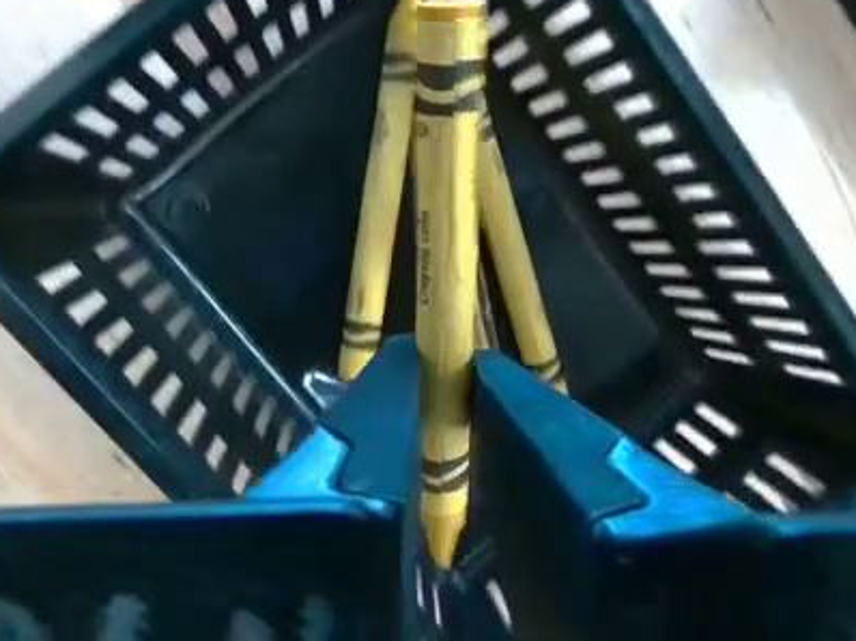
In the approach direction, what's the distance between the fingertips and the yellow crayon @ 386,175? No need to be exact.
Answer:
2 in
